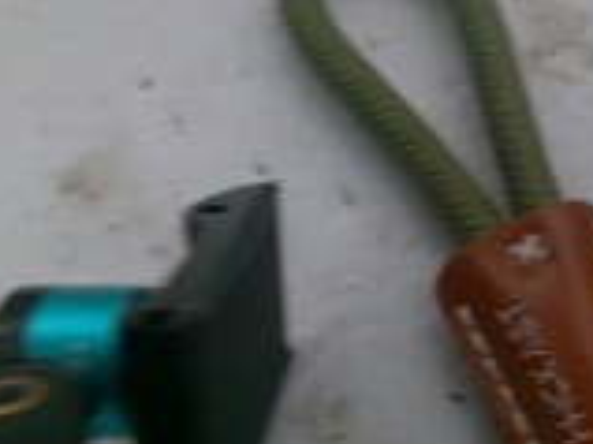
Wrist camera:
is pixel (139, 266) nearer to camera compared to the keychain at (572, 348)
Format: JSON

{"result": false}

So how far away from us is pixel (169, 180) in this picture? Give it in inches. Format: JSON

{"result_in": 4.9}

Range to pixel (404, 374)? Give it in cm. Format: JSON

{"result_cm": 10.4}

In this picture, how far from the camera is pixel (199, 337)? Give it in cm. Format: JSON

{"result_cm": 7.0}

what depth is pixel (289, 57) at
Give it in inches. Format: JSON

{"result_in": 5.2}

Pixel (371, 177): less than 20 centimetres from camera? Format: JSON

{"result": true}

